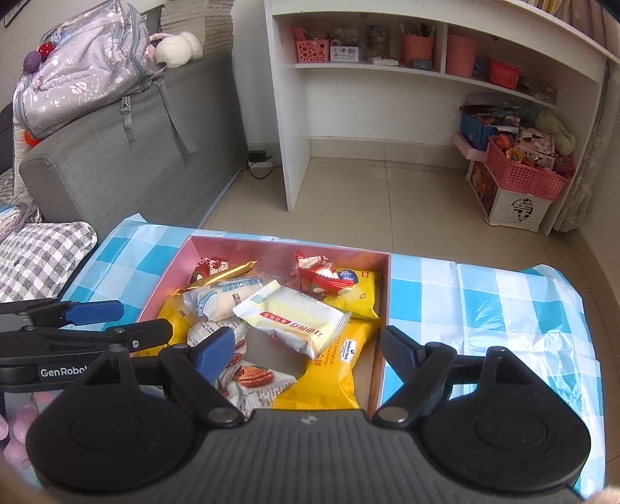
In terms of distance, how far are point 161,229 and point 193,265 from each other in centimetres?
13.1

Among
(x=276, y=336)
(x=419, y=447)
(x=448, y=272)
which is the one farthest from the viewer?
(x=448, y=272)

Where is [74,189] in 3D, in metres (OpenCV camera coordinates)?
(-0.422, -0.135, 0.382)

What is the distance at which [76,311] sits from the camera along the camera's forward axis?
17.3 cm

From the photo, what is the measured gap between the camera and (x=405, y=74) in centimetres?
88.2

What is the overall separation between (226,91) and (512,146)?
96.9 cm

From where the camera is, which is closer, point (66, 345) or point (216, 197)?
point (66, 345)

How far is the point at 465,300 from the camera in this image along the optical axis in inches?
12.07

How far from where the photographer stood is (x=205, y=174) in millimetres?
835

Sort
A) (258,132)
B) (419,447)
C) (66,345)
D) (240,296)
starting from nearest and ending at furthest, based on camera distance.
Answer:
(419,447) → (66,345) → (240,296) → (258,132)

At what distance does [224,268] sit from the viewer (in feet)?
1.11

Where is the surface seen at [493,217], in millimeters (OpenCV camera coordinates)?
(649, -161, 851)

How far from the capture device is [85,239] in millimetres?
391

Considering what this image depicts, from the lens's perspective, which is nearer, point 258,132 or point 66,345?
point 66,345

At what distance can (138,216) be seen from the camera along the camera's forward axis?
53.1 cm

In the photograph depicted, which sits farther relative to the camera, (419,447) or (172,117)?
(172,117)

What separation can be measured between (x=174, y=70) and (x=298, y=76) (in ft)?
1.41

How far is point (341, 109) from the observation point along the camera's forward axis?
1.05 m

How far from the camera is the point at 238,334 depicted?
0.771ft

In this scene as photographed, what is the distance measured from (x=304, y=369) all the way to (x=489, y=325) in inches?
8.67

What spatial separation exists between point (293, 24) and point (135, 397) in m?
0.97

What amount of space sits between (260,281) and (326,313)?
0.11 metres

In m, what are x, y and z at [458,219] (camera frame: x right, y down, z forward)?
(0.526, -0.155, 0.902)
